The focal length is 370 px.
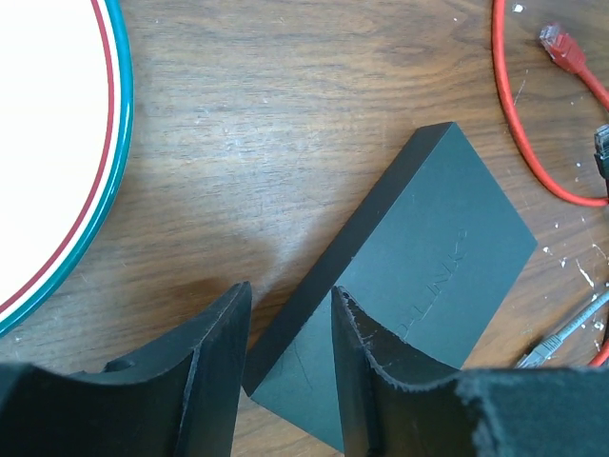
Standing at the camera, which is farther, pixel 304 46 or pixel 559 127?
pixel 559 127

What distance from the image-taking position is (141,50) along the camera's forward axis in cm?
14.2

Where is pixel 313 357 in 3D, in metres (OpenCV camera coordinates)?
(0.001, 0.055, 0.162)

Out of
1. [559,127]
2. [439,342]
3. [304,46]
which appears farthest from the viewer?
[559,127]

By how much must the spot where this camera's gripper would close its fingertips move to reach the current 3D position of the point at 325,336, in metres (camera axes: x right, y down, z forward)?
(0.015, 0.022, 0.015)

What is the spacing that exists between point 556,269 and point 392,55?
0.659 ft

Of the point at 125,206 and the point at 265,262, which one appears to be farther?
the point at 265,262

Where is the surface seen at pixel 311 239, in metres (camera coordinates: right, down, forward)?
(0.000, 0.004, 0.183)

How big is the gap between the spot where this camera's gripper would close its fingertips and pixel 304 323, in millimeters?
19

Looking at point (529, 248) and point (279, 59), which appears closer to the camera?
point (279, 59)

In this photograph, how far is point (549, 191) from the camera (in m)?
0.258

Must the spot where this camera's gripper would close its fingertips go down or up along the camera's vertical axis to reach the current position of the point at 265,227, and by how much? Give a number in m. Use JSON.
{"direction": "up", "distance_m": 0.026}

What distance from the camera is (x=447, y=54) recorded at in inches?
8.10

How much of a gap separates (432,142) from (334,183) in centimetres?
5.2

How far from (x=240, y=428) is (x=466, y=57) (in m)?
0.234

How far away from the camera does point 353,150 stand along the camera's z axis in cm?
18.7

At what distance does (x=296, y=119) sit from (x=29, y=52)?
100 millimetres

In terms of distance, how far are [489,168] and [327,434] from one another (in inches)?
7.05

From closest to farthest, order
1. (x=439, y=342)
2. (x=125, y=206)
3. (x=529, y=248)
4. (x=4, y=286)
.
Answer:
(x=4, y=286) < (x=125, y=206) < (x=439, y=342) < (x=529, y=248)

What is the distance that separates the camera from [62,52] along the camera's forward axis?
0.394 ft

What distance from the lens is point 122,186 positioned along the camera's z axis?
0.474ft

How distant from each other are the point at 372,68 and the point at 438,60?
0.146 feet

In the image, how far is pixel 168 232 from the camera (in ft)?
0.505

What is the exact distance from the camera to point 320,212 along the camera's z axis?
0.183 metres

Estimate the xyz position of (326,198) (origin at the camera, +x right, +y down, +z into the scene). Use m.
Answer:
(0.008, -0.016, 0.184)

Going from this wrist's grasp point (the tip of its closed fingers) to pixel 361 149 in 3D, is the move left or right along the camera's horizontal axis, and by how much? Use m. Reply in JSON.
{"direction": "right", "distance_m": 0.034}

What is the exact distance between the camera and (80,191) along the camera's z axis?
12.5 cm
